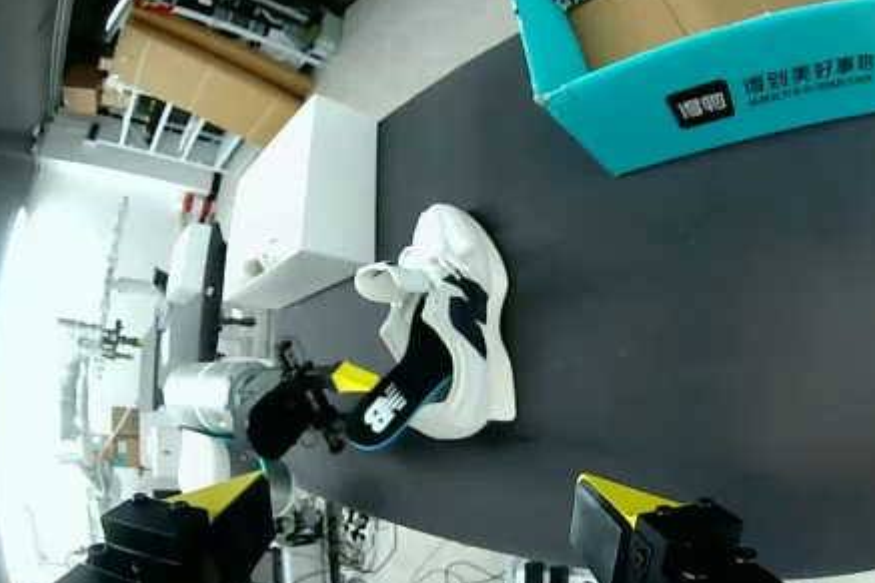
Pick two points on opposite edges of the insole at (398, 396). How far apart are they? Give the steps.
Real span ≈ 13.2 cm
Endpoints: (364, 449), (437, 337)
Apparent span = sqrt((437 - 364)^2 + (449 - 337)^2) = 134 px
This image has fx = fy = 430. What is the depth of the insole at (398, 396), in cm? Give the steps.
Depth = focal length * real span / apparent span = 430 * 13.2 / 134 = 42.4 cm
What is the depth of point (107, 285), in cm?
314.9
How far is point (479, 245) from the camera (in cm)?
48.0
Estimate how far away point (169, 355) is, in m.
2.057
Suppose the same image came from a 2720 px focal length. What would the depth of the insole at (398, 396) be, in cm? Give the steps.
Depth = focal length * real span / apparent span = 2720 * 13.2 / 134 = 267.9 cm
